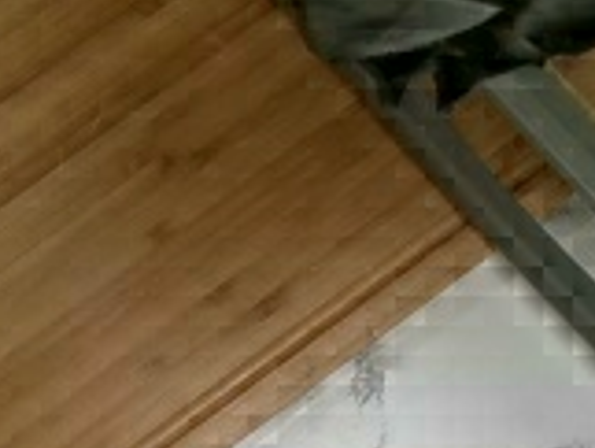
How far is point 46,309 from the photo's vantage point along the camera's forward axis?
1.501 feet

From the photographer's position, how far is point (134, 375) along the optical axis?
45.3cm

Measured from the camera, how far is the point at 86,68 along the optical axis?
47.5 centimetres

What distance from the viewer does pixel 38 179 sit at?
46.7 centimetres

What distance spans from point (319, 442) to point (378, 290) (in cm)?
6.8

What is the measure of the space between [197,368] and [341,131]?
11.3 cm

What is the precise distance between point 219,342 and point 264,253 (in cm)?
4.0

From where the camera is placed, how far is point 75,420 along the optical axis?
450mm

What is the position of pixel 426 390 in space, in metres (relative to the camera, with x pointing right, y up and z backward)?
(0.053, -0.069, -0.473)

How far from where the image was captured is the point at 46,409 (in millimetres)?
451

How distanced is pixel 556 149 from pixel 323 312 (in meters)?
0.113

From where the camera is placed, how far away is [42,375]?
0.453m

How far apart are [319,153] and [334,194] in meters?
0.018

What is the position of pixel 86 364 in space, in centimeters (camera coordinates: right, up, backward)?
(-8.5, -5.7, -45.4)

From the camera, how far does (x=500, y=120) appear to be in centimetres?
47.3

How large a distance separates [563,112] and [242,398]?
0.163m

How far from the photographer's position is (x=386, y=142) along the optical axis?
1.544 ft

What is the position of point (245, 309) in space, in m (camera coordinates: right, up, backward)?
(-0.021, -0.034, -0.459)
